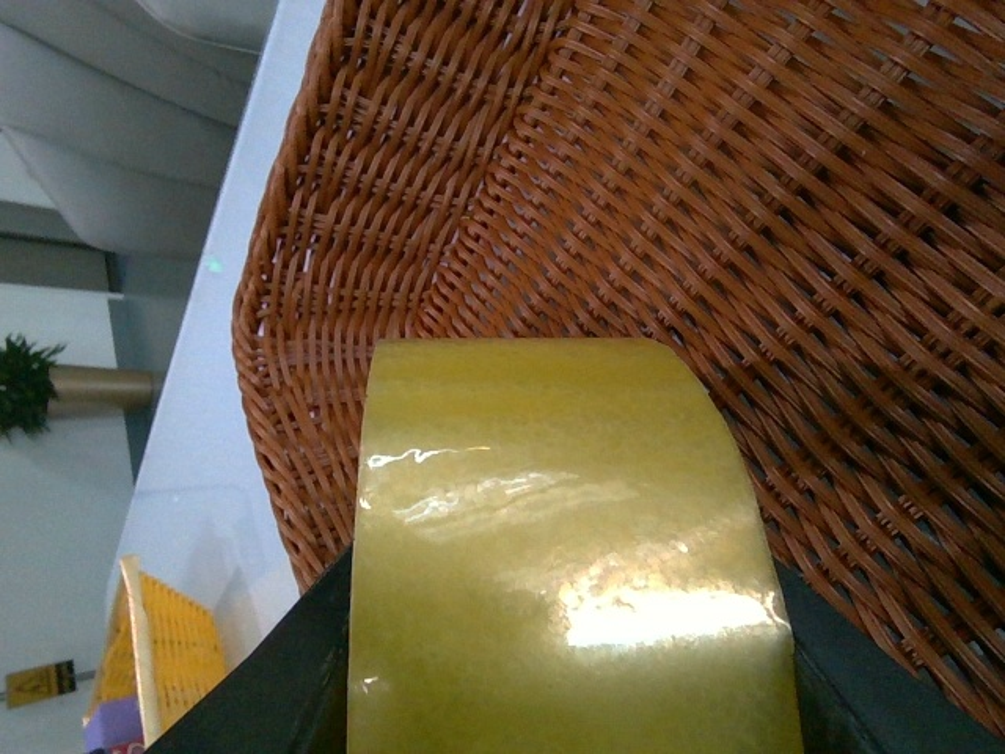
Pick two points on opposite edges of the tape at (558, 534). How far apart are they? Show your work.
True size ≈ 4.9 cm
Edge pixels: (354, 546), (767, 546)
Size in the image = 767 - 354 = 413 px
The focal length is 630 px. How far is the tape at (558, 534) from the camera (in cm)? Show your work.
Depth = focal length * true size / size in the image = 630 * 4.9 / 413 = 7.5 cm
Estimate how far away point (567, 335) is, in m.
0.186
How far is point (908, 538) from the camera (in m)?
0.117
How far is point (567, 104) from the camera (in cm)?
18.5
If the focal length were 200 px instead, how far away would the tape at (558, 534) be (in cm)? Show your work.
Depth = focal length * true size / size in the image = 200 * 4.9 / 413 = 2.4 cm
